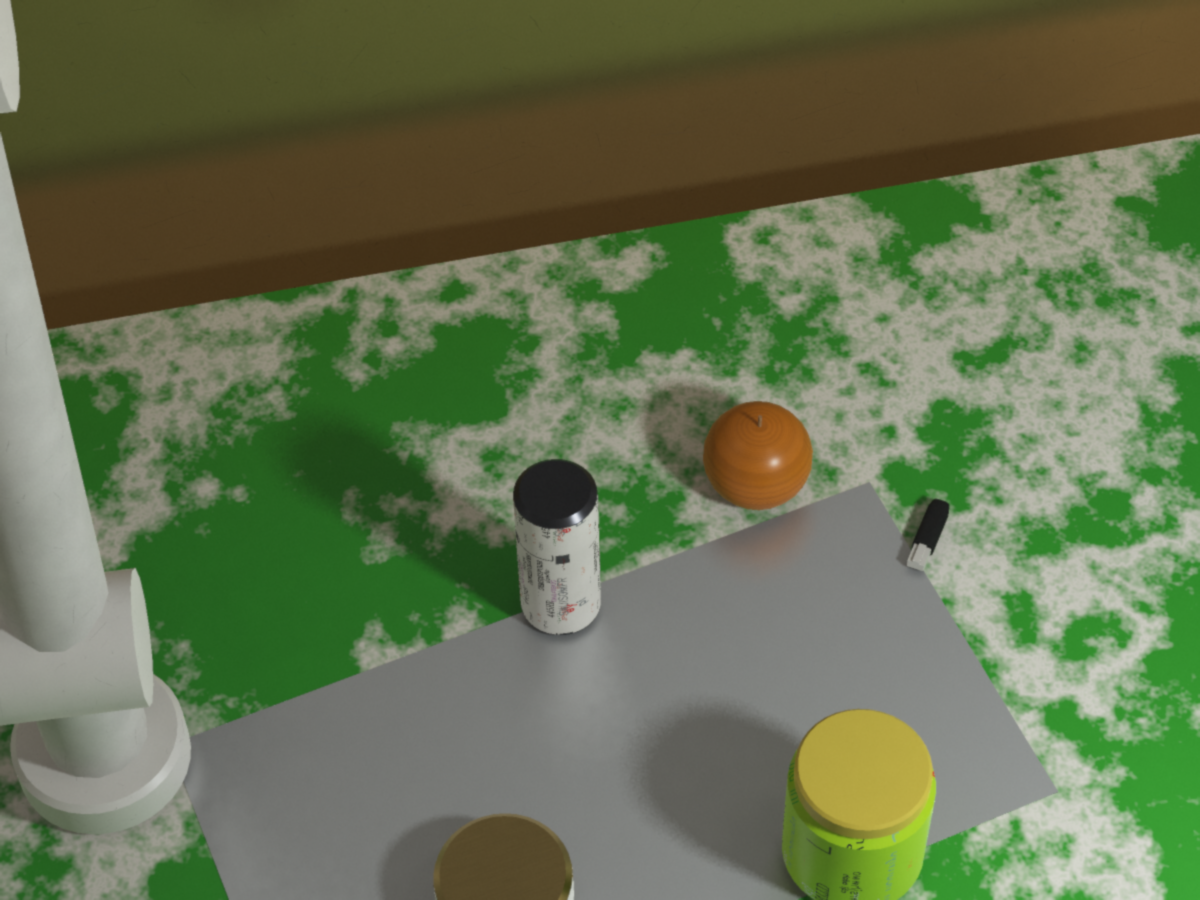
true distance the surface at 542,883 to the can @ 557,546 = 0.2 meters
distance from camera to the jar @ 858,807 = 1.5 meters
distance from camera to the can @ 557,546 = 1.6 meters
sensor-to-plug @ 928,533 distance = 1.7 meters
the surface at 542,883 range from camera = 1.6 meters
